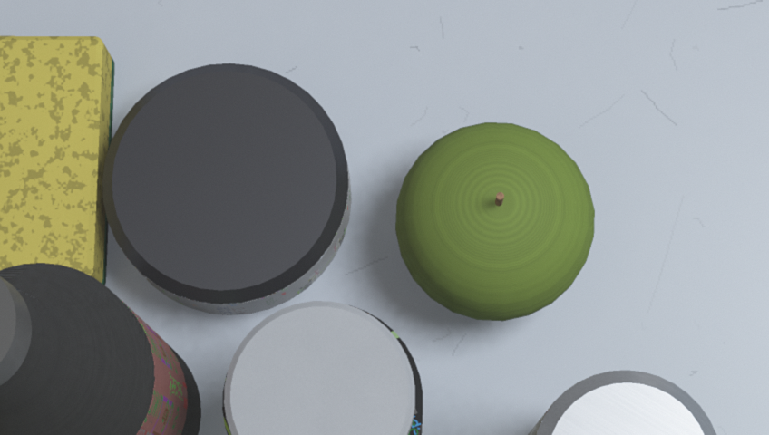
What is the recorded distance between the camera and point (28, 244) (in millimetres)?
615

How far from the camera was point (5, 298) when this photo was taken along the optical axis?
40.6cm

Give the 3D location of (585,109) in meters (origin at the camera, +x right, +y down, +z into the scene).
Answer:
(0.073, -0.039, 0.651)

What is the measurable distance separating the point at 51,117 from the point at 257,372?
152 millimetres

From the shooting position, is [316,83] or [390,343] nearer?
[390,343]

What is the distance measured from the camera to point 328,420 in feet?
1.703

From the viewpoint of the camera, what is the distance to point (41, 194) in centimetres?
61.8

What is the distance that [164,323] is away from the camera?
25.11 inches

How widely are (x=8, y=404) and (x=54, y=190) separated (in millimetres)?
185

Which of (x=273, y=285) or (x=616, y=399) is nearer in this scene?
(x=616, y=399)

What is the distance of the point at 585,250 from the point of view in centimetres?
59.8

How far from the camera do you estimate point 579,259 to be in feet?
1.955

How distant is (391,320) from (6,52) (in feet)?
0.542

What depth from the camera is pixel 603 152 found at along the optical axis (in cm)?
64.7

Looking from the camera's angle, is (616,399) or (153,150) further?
(153,150)

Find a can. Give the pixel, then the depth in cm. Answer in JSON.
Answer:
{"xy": [228, 188], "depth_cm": 61.1}

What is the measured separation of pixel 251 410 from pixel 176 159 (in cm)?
12.5

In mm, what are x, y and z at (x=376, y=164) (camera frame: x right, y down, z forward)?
(-3, -19, 648)
